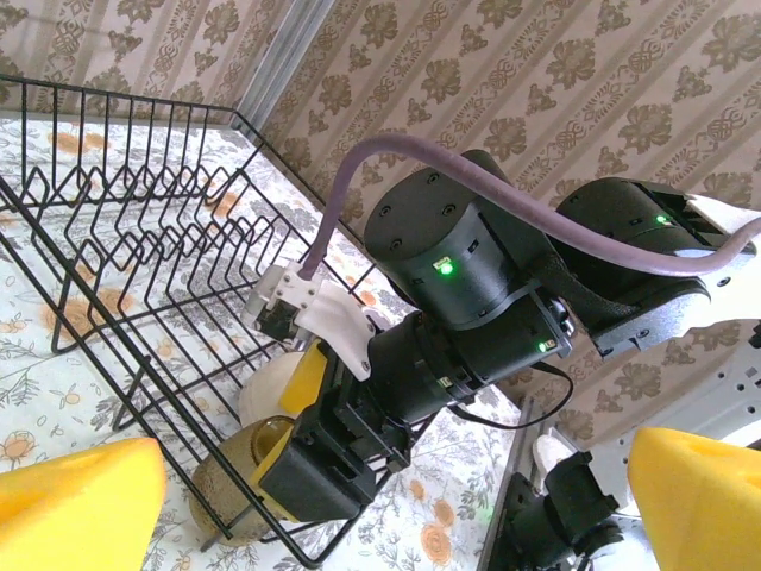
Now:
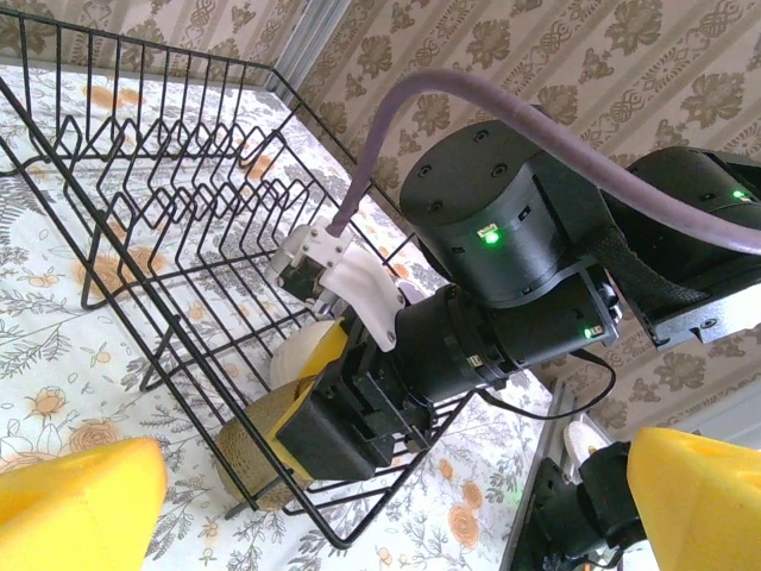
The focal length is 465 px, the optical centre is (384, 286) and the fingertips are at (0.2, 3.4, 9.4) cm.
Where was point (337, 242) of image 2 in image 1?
[309, 285]
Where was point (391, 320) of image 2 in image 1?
[365, 350]
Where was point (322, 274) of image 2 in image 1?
[297, 314]
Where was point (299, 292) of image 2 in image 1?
[276, 333]
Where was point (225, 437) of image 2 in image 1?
[198, 470]
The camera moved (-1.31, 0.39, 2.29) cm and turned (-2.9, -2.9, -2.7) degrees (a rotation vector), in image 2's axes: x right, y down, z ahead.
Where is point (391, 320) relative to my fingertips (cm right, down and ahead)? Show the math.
Same point in image 1: (365, 350)
Lens distortion: small
With the camera's turn undone = (365, 350) rotated by (2.9, 2.9, 2.7) degrees = (386, 326)
Disparity in y = 326 - 320 = 6 px, too small to triangulate
Depth ~ 25.3 cm
Right of the camera = (x - centre x) * depth / focal length = (391 - 384) * 25.3 / 465 = 0.4 cm
Down from the camera = (y - centre y) * depth / focal length = (320 - 286) * 25.3 / 465 = 1.8 cm
From the fingertips = (right, down, depth) - fingertips = (0.4, 1.8, 25.3) - (0.2, 3.4, 9.4) = (0.2, -1.6, 15.9) cm
Between the fingers? no
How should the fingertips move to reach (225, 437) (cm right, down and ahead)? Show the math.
Same point in image 1: (198, 470)
Lens distortion: small
With the camera's turn undone = (198, 470) rotated by (2.9, 2.9, 2.7) degrees = (220, 432)
Disparity in x = 220 - 225 = -5 px, too small to triangulate
Depth ~ 32.1 cm
Right of the camera = (x - centre x) * depth / focal length = (225 - 384) * 32.1 / 465 = -11.0 cm
Down from the camera = (y - centre y) * depth / focal length = (437 - 286) * 32.1 / 465 = 10.4 cm
From the fingertips = (right, down, depth) - fingertips = (-11.0, 10.4, 32.1) - (0.2, 3.4, 9.4) = (-11.2, 7.0, 22.7) cm
Between the fingers? no
